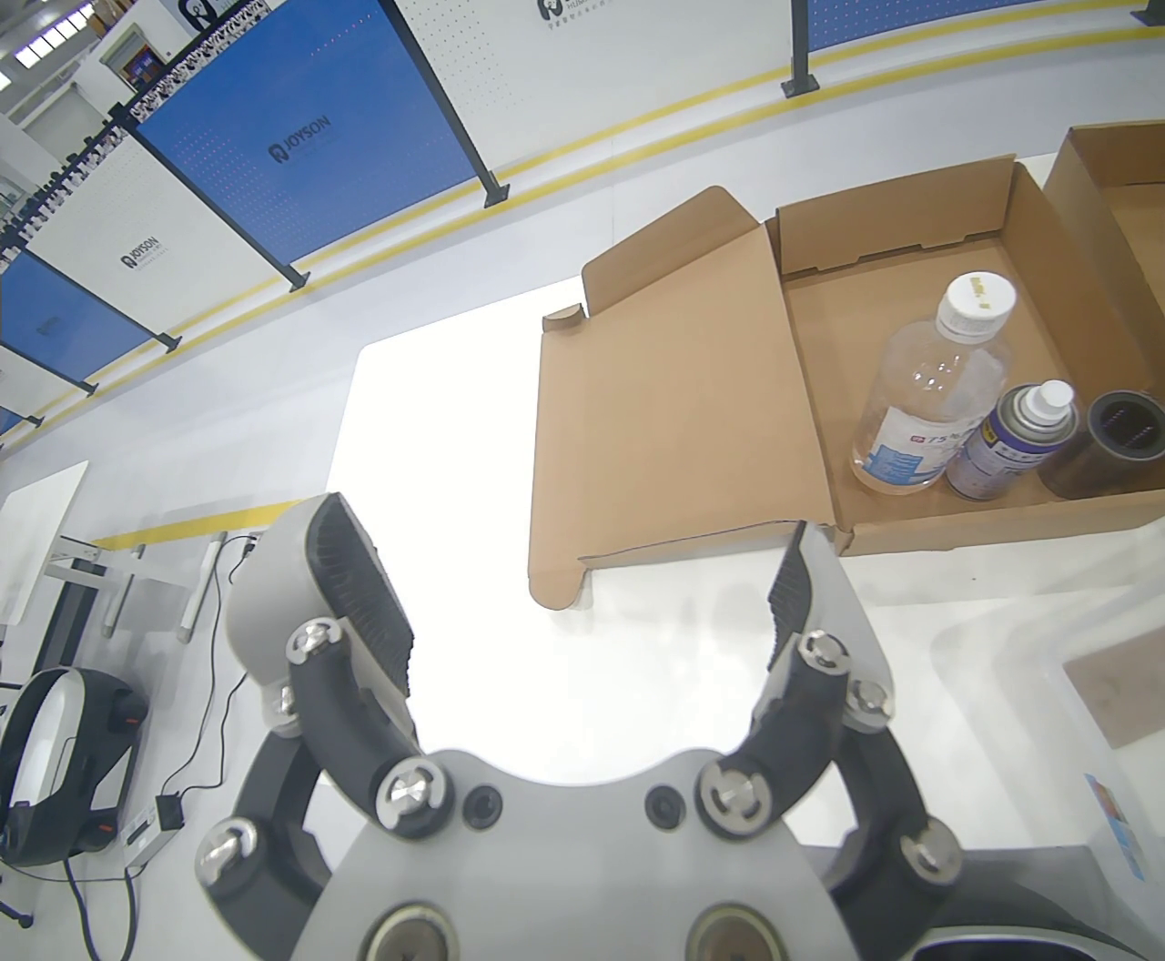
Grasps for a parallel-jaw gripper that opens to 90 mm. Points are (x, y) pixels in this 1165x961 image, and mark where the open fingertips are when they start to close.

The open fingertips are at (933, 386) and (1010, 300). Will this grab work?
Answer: Yes

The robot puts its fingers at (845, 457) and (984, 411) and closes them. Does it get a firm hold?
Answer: No

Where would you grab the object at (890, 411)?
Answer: [[884, 321], [1039, 363]]

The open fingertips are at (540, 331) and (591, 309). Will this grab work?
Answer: No

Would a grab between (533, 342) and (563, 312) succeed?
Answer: No

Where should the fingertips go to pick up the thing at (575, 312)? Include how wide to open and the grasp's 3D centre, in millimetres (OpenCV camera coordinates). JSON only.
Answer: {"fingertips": [[561, 339], [568, 301]], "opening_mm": 58, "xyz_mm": [-12, -219, 529]}

